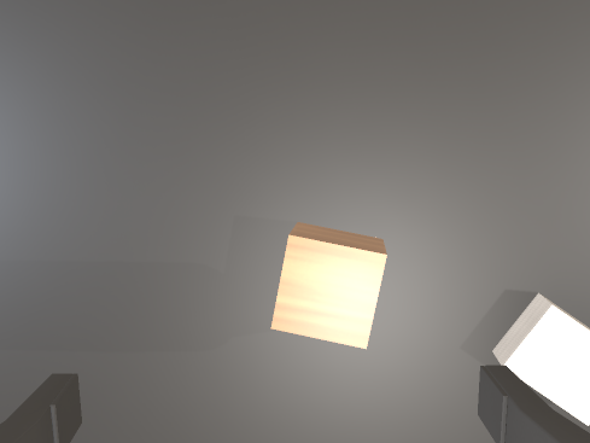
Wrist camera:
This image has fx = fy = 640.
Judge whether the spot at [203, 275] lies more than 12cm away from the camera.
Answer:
Yes
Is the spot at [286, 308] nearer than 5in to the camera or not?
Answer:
No
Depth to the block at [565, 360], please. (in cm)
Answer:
About 20.4cm from the camera.
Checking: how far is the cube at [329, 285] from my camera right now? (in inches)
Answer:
Approximately 7.7in.
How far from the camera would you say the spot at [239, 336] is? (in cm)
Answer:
The spot at [239, 336] sits about 23.1cm away.
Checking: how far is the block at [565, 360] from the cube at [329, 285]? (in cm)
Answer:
~8.0cm
